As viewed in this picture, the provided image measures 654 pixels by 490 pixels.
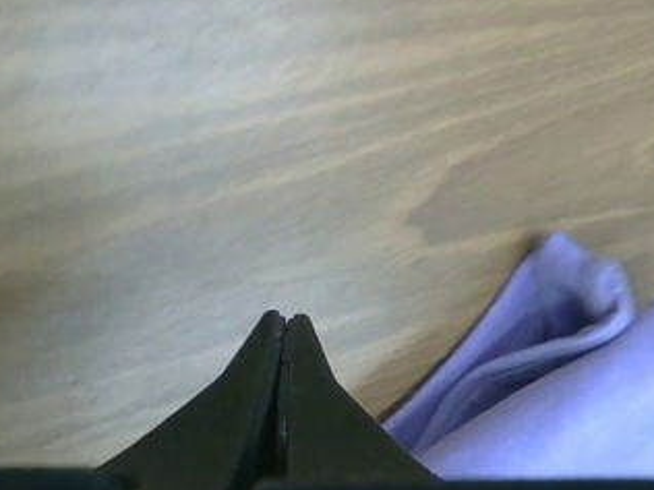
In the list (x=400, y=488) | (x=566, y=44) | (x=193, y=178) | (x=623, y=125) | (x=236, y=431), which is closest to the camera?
(x=400, y=488)

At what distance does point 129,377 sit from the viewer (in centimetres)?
18.7

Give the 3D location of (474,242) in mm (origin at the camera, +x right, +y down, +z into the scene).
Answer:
(44, -1, 240)

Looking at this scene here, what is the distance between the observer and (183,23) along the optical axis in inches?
7.06

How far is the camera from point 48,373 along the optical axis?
6.95 inches

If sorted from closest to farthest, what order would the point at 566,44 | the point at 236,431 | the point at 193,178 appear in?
the point at 236,431 → the point at 193,178 → the point at 566,44

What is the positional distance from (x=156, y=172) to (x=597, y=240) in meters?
0.157

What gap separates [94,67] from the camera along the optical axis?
17.0 cm

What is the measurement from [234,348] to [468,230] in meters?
0.080

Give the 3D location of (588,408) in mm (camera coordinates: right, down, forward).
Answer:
(73, 45, 226)

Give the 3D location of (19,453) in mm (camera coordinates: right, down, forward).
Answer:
(-67, 46, 176)

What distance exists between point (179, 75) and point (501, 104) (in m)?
0.101

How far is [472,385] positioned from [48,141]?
0.139m

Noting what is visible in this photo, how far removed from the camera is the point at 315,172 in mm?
205

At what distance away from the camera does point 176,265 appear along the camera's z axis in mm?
189

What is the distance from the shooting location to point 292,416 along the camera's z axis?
0.094 meters

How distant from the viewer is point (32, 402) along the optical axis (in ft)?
0.577

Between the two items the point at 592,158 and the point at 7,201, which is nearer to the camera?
the point at 7,201

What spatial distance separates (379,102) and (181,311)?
7.5cm

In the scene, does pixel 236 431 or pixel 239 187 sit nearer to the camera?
pixel 236 431

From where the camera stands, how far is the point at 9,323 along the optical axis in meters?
0.170

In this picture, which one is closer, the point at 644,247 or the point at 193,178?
the point at 193,178
